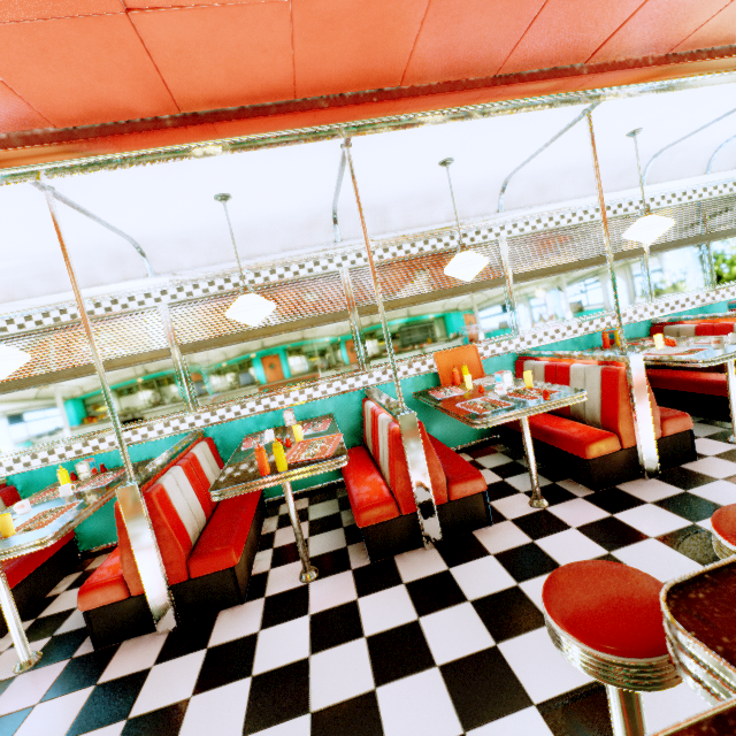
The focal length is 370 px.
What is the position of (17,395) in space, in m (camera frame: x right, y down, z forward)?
(-3.65, 0.28, 3.84)

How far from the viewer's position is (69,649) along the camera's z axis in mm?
2645

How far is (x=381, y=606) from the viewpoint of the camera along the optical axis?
7.86 feet

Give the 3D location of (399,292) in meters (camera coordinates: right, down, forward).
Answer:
(0.38, -0.91, 4.43)

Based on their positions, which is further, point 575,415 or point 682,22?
point 575,415

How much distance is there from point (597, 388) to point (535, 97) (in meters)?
2.38

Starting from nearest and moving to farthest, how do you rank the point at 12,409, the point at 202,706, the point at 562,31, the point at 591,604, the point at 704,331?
the point at 591,604
the point at 202,706
the point at 562,31
the point at 12,409
the point at 704,331

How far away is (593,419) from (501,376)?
0.90m

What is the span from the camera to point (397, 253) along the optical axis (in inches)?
171

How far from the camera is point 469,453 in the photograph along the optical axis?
181 inches

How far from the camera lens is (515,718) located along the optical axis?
5.21 feet

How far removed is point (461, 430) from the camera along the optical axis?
463 cm

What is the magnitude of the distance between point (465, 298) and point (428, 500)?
2660mm

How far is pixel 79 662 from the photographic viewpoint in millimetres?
2486

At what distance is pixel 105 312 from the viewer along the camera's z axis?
3.88 metres

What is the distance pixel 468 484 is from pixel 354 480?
102 cm

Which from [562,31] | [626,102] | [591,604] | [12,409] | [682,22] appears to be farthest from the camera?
[12,409]

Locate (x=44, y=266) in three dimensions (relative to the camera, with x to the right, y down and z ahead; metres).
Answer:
(-3.14, -0.99, 3.56)

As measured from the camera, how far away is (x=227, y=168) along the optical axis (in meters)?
2.64

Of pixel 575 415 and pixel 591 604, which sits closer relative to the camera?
pixel 591 604

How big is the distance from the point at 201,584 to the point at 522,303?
4.46m

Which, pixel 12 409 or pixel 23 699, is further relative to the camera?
pixel 12 409

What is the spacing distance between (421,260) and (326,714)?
13.2ft
